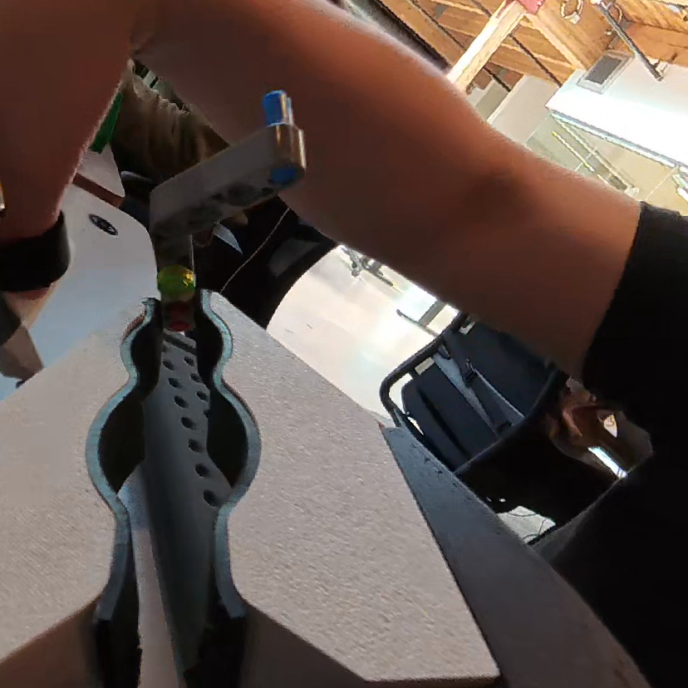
Question: Depth of the small toy-brick assembly at (x=220, y=183) from the viewer? Answer in a sentence.
Answer: From where the picture was taken, the small toy-brick assembly at (x=220, y=183) is about 113 mm away.

Question: How far does the spot at (x=587, y=321) lie from the point of view of this shot? Answer in a sentence.
Answer: The z-distance from the camera to the spot at (x=587, y=321) is 394 mm.

Question: does the spot at (x=362, y=496) sit further than 50 mm away from the lens
Answer: Yes

Question: Please determine whether the spot at (x=481, y=177) is closer to the camera than the spot at (x=371, y=433).
Answer: No

Question: farther from camera: the spot at (x=189, y=254) or the spot at (x=674, y=591)? Answer in a sentence.
Answer: Measured from the camera, the farther of the spot at (x=189, y=254) and the spot at (x=674, y=591) is the spot at (x=674, y=591).

Question: what is distance of the spot at (x=310, y=388) to the camera
Answer in a sentence.
Answer: As far as I can tell, the spot at (x=310, y=388) is 105 mm from the camera.

Question: I need the actual distance from the small toy-brick assembly at (x=220, y=183) to the spot at (x=189, y=254), not the on-screen one. Answer in a sentence.
Answer: The straight-line distance between the small toy-brick assembly at (x=220, y=183) and the spot at (x=189, y=254) is 20 mm.

